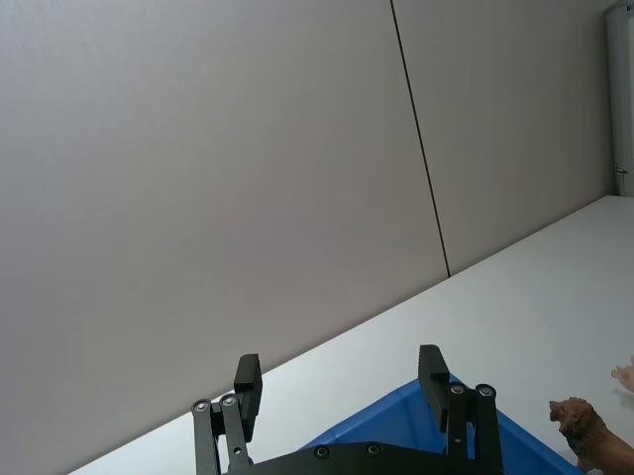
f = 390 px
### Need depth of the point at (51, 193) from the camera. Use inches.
Along the camera's viewing axis, the point at (51, 193) is 17.1 inches out.

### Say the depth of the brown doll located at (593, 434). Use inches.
The estimated depth of the brown doll located at (593, 434) from the camera is 11.4 inches.

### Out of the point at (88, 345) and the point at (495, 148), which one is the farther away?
Ranking the point at (88, 345) and the point at (495, 148) by depth, the farther comes out as the point at (495, 148).

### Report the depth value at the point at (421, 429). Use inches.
The distance between the camera and the point at (421, 429) comes out to 14.6 inches.

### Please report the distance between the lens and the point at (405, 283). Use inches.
From where the picture was taken, the point at (405, 283) is about 25.6 inches away.

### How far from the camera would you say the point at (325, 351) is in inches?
Measured from the camera, the point at (325, 351) is 22.6 inches away.

